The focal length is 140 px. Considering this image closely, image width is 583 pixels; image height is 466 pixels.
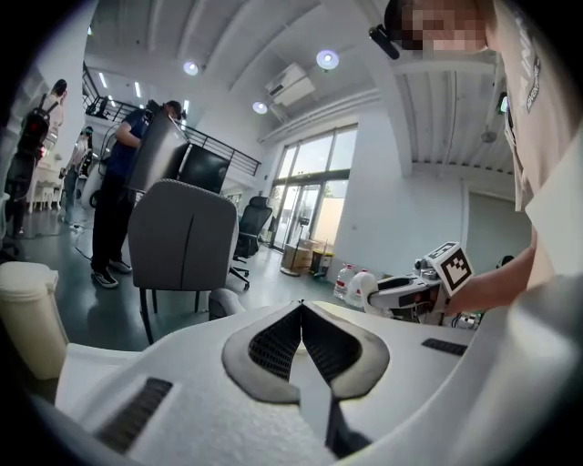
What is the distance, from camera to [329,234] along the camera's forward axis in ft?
10.691

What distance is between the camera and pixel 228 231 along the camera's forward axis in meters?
0.502

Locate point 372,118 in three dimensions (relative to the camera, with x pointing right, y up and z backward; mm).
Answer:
(1930, 2860, -2592)

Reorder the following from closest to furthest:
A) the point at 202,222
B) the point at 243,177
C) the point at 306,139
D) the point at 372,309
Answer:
the point at 372,309 < the point at 202,222 < the point at 306,139 < the point at 243,177

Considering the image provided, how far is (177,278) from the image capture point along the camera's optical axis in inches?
16.08

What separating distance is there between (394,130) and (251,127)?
5706mm

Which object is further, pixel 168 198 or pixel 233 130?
pixel 233 130

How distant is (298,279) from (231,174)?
192.12 inches

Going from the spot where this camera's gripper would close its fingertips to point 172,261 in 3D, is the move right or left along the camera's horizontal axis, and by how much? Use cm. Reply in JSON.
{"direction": "left", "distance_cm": 43.6}

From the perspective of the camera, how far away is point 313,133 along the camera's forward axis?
13.382 ft

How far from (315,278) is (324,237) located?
3.661 feet

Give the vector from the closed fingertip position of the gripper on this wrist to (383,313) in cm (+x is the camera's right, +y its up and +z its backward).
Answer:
(15.2, -9.3, -9.2)

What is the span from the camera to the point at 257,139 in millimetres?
5237

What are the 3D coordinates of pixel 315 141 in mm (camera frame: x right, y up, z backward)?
(686, 3043, -4077)

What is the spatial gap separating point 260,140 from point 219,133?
1.745m

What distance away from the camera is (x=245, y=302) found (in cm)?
118.3

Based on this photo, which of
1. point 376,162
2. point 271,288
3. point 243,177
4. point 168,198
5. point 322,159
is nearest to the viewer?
point 168,198

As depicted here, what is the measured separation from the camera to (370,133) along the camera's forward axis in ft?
8.547

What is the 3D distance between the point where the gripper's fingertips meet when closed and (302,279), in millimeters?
2348

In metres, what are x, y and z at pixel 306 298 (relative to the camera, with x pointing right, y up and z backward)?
(0.145, -0.829, -1.635)

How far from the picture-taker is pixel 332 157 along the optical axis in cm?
353.9

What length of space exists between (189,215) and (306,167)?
4.290m

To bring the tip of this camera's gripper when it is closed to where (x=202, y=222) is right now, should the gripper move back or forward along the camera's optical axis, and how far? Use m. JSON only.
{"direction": "forward", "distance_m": 0.313}

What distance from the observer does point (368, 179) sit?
2560mm

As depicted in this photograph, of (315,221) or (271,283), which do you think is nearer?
(271,283)

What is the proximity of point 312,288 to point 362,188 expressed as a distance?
2.192m
